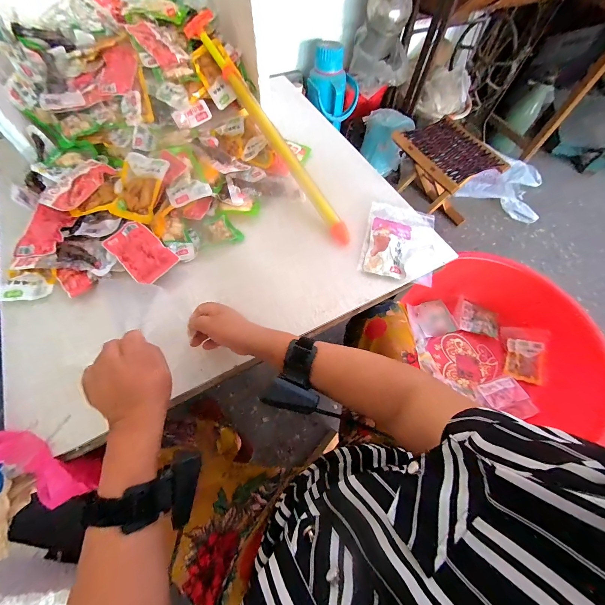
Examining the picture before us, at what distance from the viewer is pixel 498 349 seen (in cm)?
92.1

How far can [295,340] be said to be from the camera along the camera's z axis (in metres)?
0.340

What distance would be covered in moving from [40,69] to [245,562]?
99.7 cm

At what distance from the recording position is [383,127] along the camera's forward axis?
3.521 feet

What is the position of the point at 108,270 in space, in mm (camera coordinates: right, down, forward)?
(-342, -57, 466)

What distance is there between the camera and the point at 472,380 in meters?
0.883

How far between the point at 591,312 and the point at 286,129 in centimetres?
131.1

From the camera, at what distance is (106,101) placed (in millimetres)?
592

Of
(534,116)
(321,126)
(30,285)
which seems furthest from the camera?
(534,116)

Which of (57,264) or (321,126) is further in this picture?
(321,126)

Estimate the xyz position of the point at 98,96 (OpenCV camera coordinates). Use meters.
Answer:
(-0.445, -0.449, 0.575)

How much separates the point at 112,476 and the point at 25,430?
23.8cm

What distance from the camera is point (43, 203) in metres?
0.493

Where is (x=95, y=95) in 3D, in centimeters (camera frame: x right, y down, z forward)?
(-45.1, -45.1, 57.5)

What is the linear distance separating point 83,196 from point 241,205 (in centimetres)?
29.7

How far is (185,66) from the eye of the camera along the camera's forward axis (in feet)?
1.960

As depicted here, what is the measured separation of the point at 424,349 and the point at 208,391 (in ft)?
2.354

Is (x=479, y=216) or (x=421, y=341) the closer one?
(x=421, y=341)

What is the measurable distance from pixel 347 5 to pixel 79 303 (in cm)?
138.1

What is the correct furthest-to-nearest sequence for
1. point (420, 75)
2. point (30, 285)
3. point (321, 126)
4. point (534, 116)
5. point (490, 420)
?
point (534, 116) → point (420, 75) → point (321, 126) → point (30, 285) → point (490, 420)

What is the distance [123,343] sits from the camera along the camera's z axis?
287 millimetres

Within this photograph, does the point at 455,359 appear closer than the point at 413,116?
Yes

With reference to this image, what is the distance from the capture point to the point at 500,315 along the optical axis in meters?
0.951
